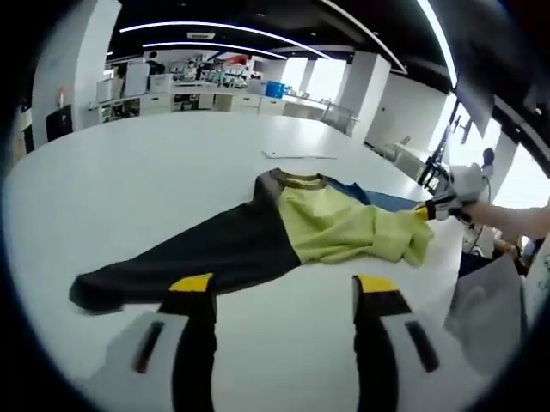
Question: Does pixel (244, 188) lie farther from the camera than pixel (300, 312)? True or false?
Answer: true

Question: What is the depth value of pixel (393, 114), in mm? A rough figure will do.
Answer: 4052 millimeters

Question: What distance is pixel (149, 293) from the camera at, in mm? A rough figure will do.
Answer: 144 millimeters

